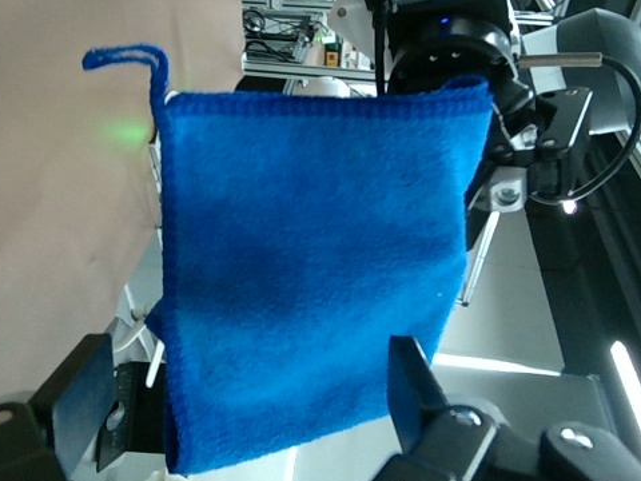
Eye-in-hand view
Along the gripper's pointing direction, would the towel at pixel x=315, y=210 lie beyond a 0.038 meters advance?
No
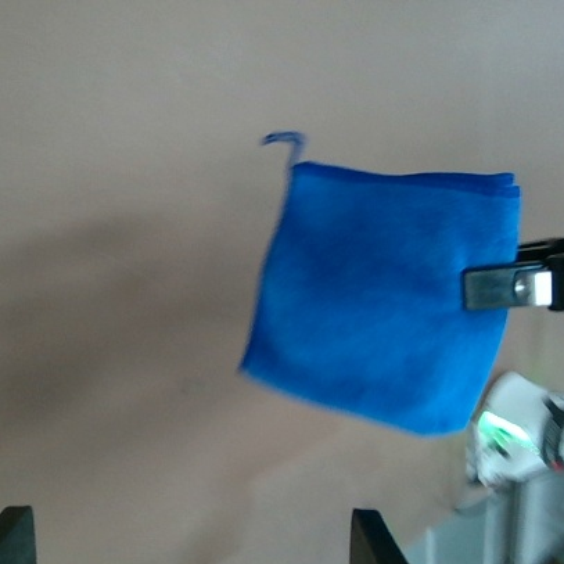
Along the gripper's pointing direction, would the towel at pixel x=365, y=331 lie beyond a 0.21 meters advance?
No
